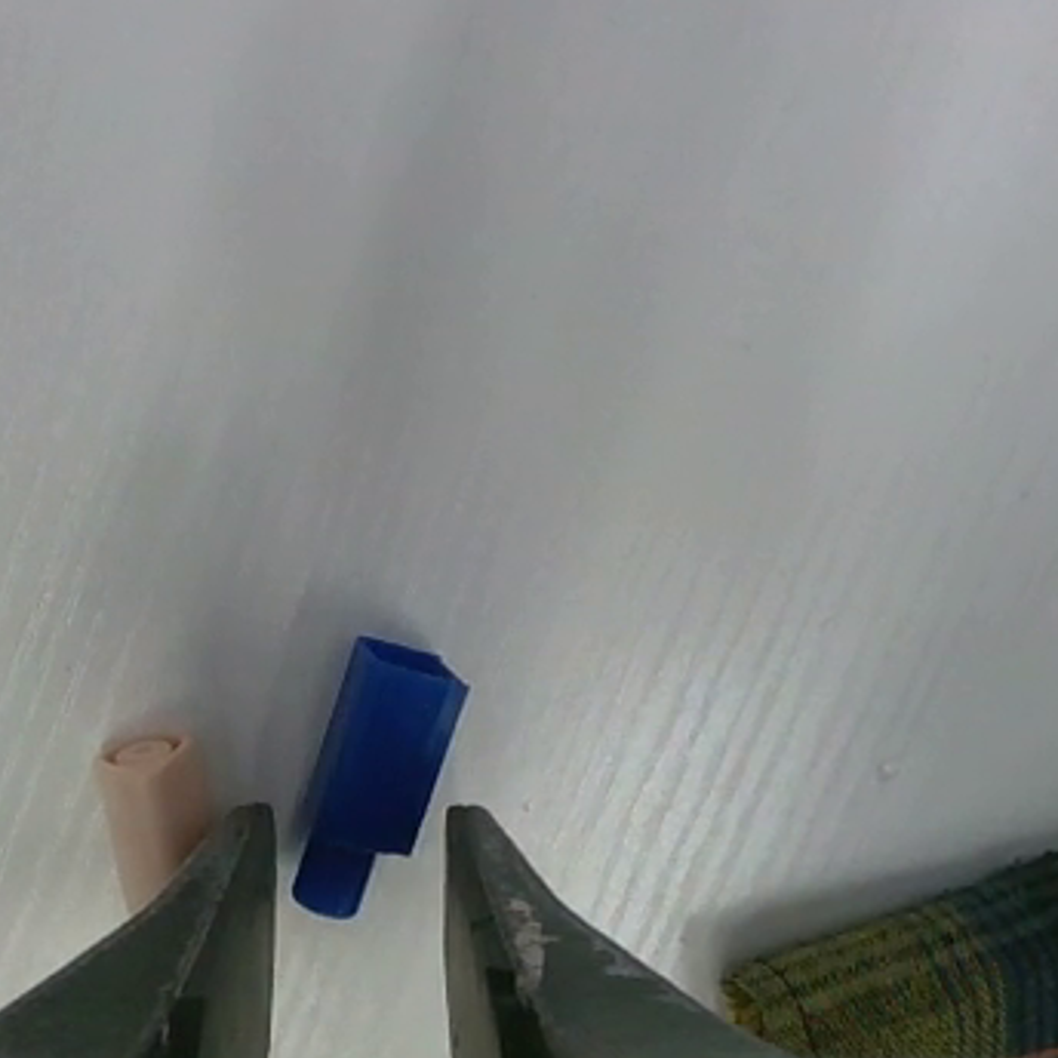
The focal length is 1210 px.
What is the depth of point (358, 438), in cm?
13.9
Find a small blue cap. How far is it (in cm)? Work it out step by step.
Pixel: (401, 702)
Edges: (318, 766), (430, 801)
Apparent size = sqrt((430 - 318)^2 + (801 - 766)^2) = 117 px
Actual size ≈ 1.4 cm
Depth = focal length * actual size / apparent size = 1210 * 1.4 / 117 = 14.5 cm
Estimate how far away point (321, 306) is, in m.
0.134
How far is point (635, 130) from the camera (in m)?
0.136
